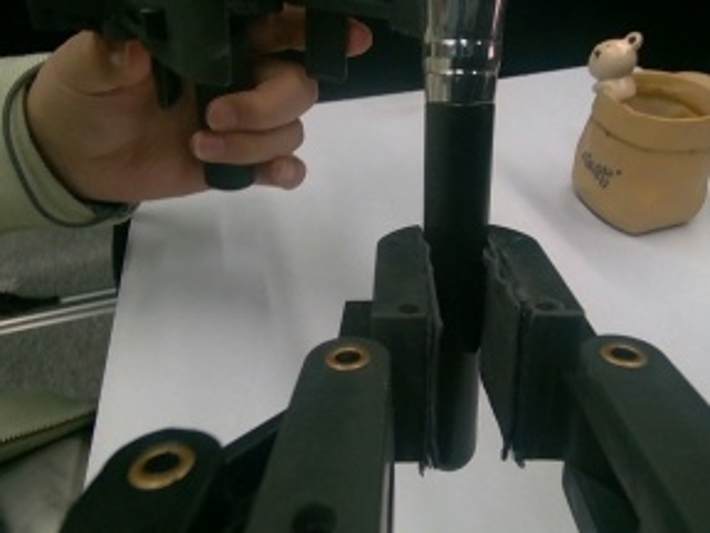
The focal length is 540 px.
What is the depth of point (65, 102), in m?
0.214
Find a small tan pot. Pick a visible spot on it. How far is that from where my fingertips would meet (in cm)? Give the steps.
Where the fingertips would meet: pixel (448, 268), depth ≈ 11.2 cm
Small tan pot: pixel (654, 134), depth ≈ 29.1 cm
Ahead = object depth - fingertip depth = 29.1 - 11.2 = 17.9 cm
Right of the fingertips ≈ 12.7 cm
Down from the fingertips ≈ -6.2 cm
Total distance = sqrt(ahead^2 + right^2 + down^2) = sqrt(17.9^2 + 12.7^2 + (-6.2)^2) = 22.8 cm
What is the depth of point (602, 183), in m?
0.327
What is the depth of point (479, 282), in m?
0.089
